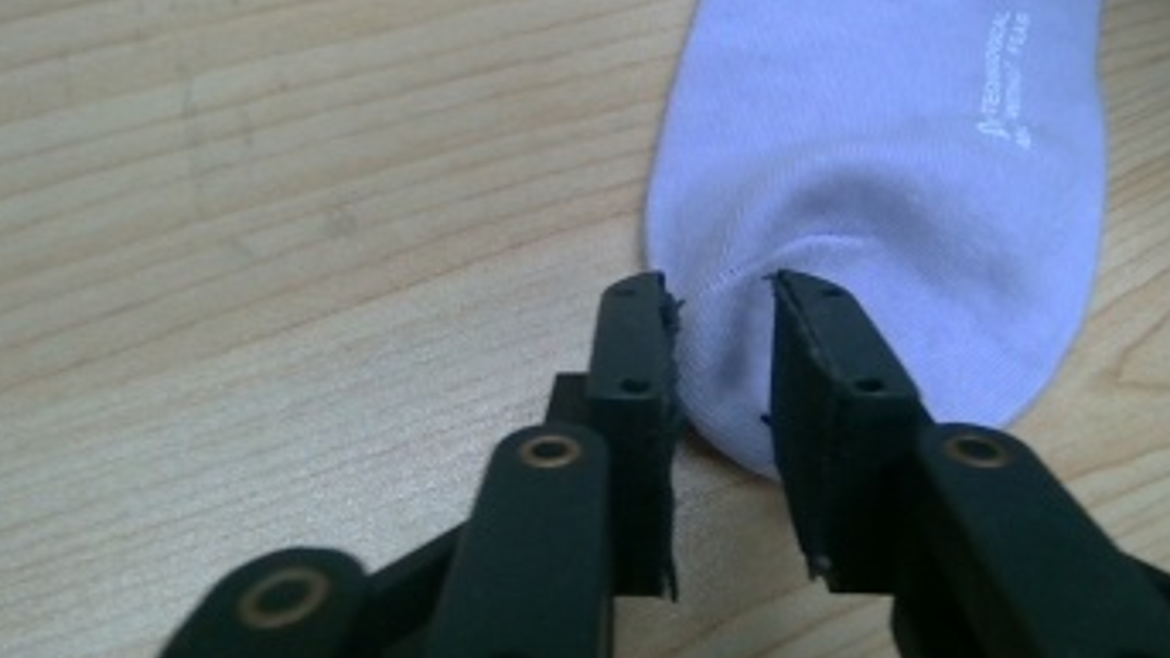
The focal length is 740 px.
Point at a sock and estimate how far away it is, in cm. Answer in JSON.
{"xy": [881, 158], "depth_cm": 11.9}
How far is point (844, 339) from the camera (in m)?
0.081
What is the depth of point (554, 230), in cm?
12.8
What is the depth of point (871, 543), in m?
0.076
